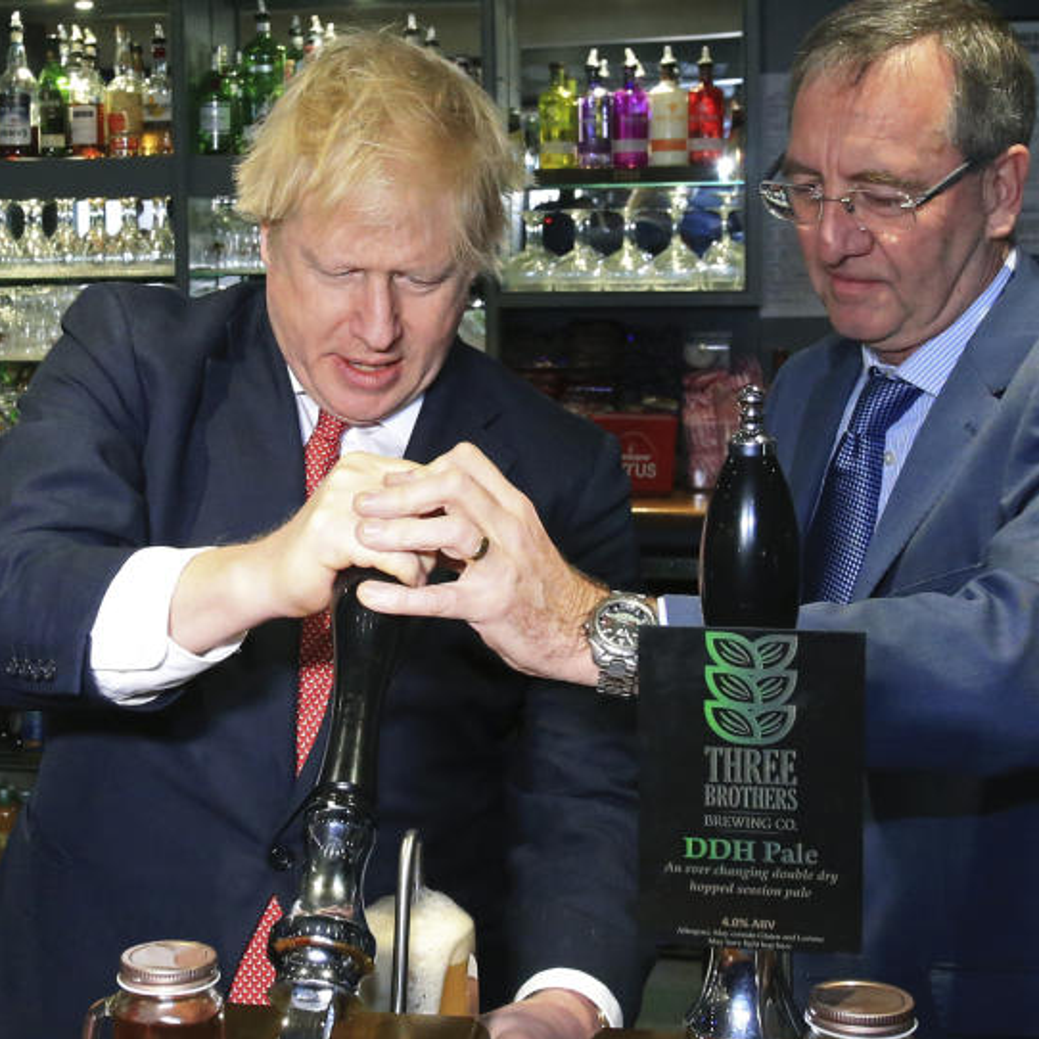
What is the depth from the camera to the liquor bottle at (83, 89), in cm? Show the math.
Edge pixels: (85, 37), (87, 157)
Actual span parallel to the image plane ≈ 35.7 cm
Span in pixels = √((87 − 85)² + (157 − 37)²) = 120 px
Focal length ≈ 1830 px
Depth = focal length × actual span ÷ span in pixels = 1830 × 35.7 ÷ 120 = 544.4 cm
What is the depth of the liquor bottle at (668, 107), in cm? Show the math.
Edge pixels: (668, 46), (668, 168)
Actual span parallel to the image plane ≈ 34.2 cm
Span in pixels = 168 − 46 = 122 px
Depth = focal length × actual span ÷ span in pixels = 1830 × 34.2 ÷ 122 = 513.0 cm
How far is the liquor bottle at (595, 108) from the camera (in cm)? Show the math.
Edge pixels: (594, 48), (593, 168)
Actual span parallel to the image plane ≈ 34.0 cm
Span in pixels = √((594 − 593)² + (168 − 48)²) = 120 px
Depth = focal length × actual span ÷ span in pixels = 1830 × 34.0 ÷ 120 = 518.5 cm
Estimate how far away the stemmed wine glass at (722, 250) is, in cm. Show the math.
Edge pixels: (723, 192), (723, 290)
Actual span parallel to the image plane ≈ 28.0 cm
Span in pixels = 290 − 192 = 98 px
Depth = focal length × actual span ÷ span in pixels = 1830 × 28.0 ÷ 98 = 522.9 cm
